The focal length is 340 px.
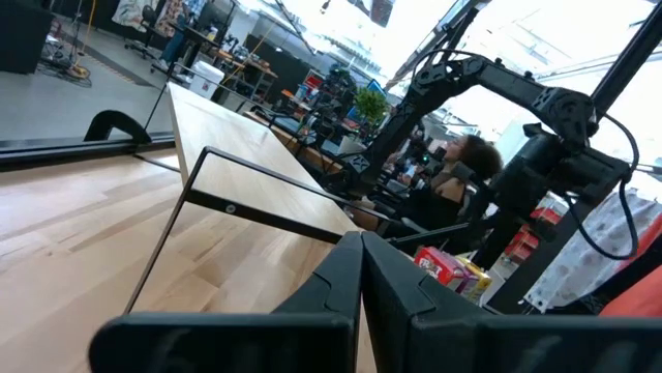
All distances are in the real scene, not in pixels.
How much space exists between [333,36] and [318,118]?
263.5 centimetres

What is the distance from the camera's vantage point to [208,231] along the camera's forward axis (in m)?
0.498

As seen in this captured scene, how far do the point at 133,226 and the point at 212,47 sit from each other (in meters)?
4.696

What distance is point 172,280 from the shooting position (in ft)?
1.207

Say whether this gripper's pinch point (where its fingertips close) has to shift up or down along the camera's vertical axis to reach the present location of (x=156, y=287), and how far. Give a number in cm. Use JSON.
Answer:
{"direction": "down", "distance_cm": 8.3}

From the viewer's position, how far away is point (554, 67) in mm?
3850

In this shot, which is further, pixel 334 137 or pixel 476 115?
pixel 476 115

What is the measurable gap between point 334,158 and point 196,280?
155.4 centimetres

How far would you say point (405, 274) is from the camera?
7.4cm

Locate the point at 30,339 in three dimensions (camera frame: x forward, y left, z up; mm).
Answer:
(238, 217, -108)

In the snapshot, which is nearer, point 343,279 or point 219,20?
point 343,279

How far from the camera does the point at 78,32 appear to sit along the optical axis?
376.4cm

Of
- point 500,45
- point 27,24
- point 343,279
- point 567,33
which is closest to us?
point 343,279

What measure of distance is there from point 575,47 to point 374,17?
2.294 meters

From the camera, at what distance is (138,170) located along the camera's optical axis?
21.54 inches

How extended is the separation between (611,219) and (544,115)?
11.470 ft

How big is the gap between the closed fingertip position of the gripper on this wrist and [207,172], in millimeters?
217

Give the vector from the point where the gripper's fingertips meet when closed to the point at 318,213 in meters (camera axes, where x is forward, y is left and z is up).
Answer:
(0.243, 0.026, -0.007)

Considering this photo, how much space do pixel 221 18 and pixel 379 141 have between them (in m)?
4.488

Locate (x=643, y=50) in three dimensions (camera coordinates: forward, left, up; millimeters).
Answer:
(652, -610, 272)

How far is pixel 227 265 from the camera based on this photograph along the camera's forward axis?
449 millimetres

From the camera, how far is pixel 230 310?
0.373 metres

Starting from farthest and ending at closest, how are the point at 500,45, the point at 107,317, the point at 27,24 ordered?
the point at 500,45, the point at 27,24, the point at 107,317

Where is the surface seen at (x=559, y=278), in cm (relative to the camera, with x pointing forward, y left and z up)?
(324.3, -220.8, -87.1)

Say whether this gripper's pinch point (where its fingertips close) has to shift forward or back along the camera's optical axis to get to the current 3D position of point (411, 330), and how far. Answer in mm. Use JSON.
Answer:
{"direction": "back", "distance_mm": 50}

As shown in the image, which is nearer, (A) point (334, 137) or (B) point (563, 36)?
(A) point (334, 137)

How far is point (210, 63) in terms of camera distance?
449.8 cm
